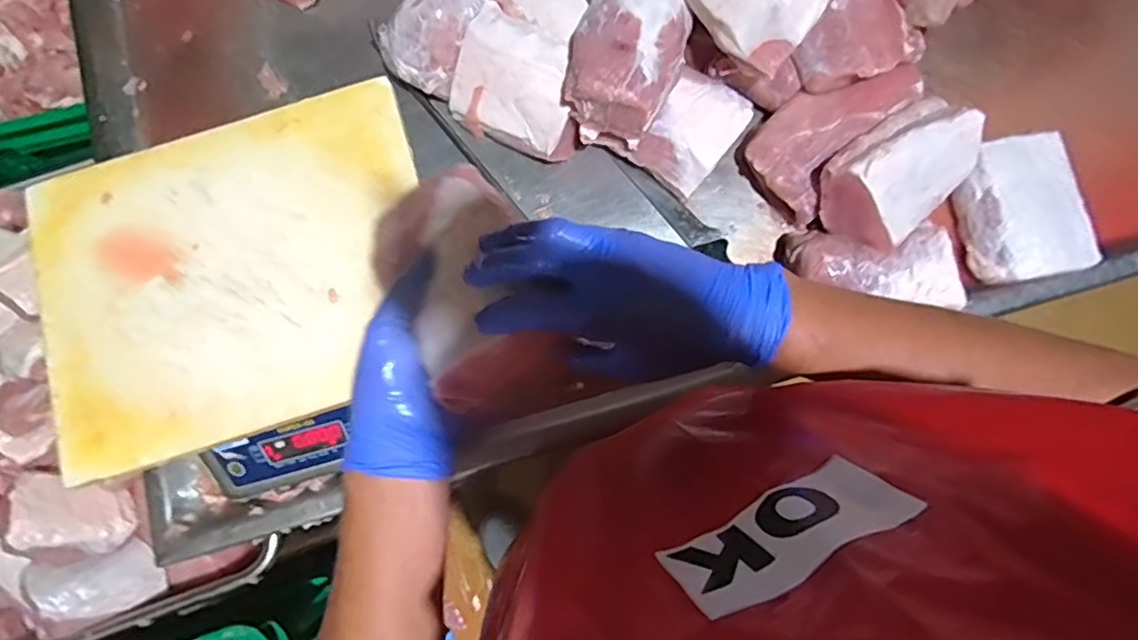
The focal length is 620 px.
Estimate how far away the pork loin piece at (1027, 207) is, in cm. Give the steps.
Opposite edges: (1001, 137), (1040, 277)
Real size ≈ 16.2 cm
Apparent size = √((1040 − 1001)² + (277 − 137)²) = 145 px
Distance = focal length × real size / apparent size = 620 × 16.2 / 145 = 69.3 cm
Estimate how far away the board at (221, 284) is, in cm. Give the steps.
Opposite edges: (37, 299), (417, 182)
Real size ≈ 37.5 cm
Apparent size = √((417 − 37)² + (299 − 182)²) = 398 px
Distance = focal length × real size / apparent size = 620 × 37.5 / 398 = 58.4 cm
